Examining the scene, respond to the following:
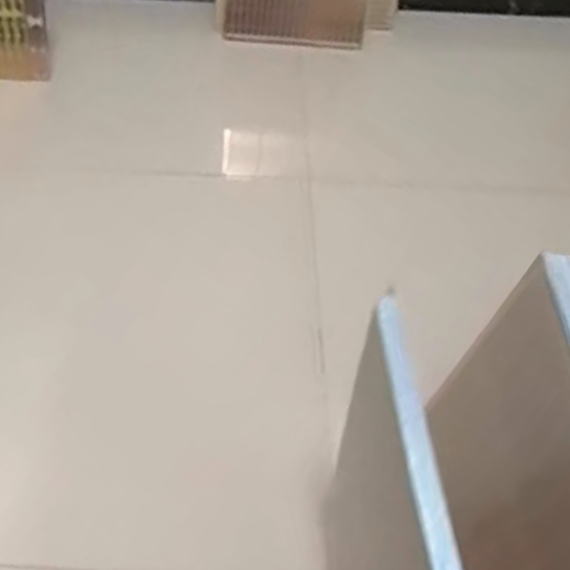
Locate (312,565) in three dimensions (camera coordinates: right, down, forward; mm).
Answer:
(33, 365, 931)

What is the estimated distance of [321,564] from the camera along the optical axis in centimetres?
92.9

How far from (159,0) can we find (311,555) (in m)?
1.377

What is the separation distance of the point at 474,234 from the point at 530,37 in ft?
1.947

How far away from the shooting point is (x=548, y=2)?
74.96 inches

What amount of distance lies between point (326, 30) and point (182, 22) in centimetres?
35.1

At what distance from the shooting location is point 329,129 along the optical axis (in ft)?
5.987

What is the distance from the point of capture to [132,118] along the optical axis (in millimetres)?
1817

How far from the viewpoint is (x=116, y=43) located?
178.2 cm

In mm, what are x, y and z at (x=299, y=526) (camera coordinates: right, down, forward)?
(16, 324, 959)

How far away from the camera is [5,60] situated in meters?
1.502

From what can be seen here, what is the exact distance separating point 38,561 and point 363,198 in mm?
1090

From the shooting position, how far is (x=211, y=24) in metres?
1.731

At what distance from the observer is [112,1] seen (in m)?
1.762

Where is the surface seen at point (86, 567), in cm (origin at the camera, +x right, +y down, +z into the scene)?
(-25.9, 36.7, 89.5)

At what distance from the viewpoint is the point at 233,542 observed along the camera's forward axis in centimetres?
93.8

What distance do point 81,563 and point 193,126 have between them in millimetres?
1228
